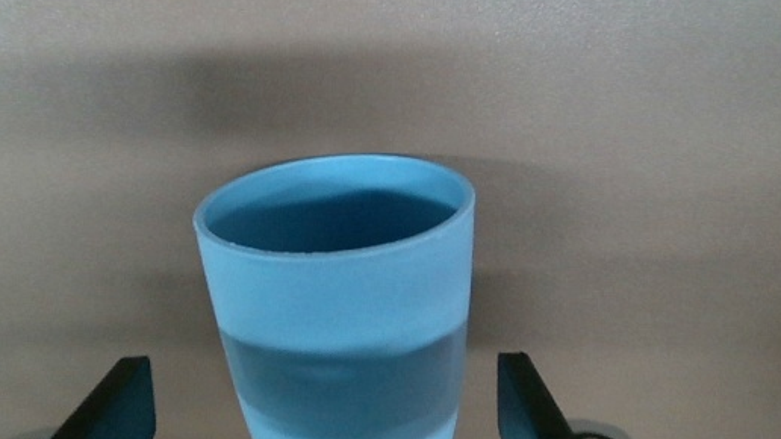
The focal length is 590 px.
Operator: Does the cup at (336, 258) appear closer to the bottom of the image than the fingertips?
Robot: no
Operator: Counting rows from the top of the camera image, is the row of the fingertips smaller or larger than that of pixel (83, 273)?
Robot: larger
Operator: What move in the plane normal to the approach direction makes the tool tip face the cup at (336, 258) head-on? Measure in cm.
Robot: right 0.4 cm and up 3.7 cm
